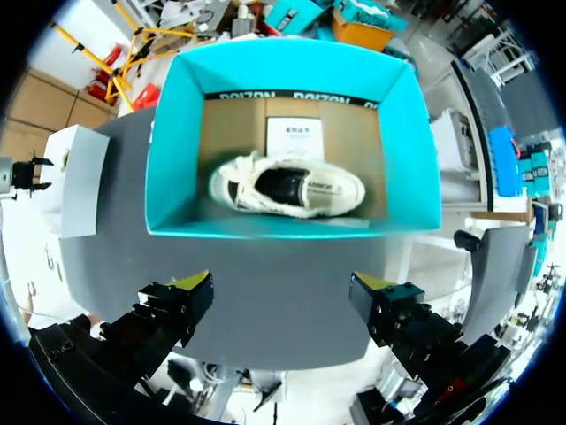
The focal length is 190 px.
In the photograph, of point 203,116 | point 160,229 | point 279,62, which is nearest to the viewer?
point 160,229

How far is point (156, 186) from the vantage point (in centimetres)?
20.8

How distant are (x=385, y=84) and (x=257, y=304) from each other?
0.508 meters

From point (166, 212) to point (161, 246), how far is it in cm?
16.9

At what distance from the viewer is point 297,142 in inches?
13.59

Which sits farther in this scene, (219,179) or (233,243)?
(233,243)

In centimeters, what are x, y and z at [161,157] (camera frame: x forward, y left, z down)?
(21.4, 17.0, -7.4)

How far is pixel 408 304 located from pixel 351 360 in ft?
1.577

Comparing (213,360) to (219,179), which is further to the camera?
(213,360)

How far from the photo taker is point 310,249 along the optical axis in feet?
1.145

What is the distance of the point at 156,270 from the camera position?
13.64 inches

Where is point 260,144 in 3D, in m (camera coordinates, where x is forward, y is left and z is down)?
(0.345, 0.044, -0.126)

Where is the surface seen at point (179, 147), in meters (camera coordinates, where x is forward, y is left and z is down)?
(0.264, 0.171, -0.104)

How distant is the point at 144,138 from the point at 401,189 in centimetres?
57.9

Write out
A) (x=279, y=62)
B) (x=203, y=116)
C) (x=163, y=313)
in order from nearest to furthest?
(x=163, y=313), (x=279, y=62), (x=203, y=116)

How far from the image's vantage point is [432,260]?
1.174 feet

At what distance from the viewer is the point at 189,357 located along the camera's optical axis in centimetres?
34.9

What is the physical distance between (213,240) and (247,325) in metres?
0.201

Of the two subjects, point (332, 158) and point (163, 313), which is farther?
point (332, 158)

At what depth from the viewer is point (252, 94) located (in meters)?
0.325

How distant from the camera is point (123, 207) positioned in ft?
1.130

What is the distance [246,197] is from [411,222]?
275 mm

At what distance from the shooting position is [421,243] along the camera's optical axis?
1.169 feet
